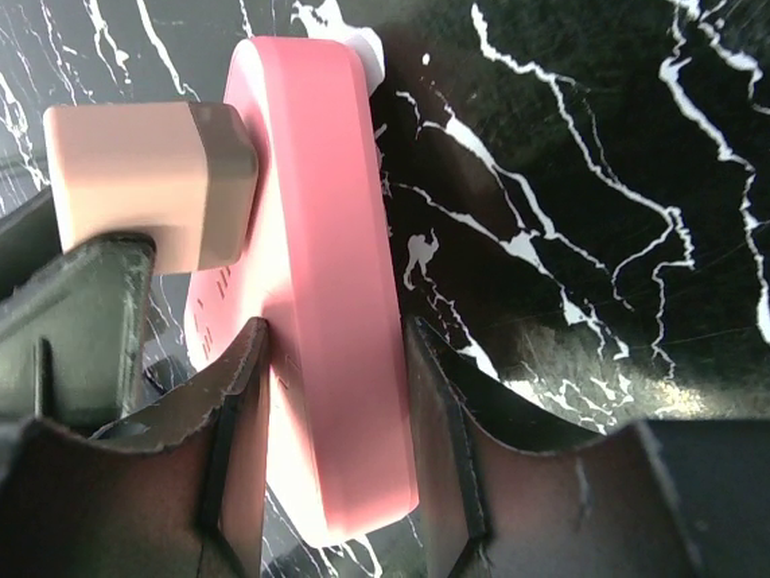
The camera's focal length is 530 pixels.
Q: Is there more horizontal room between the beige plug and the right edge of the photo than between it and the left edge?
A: yes
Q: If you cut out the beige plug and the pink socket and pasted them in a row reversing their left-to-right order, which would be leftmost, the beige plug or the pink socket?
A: the pink socket
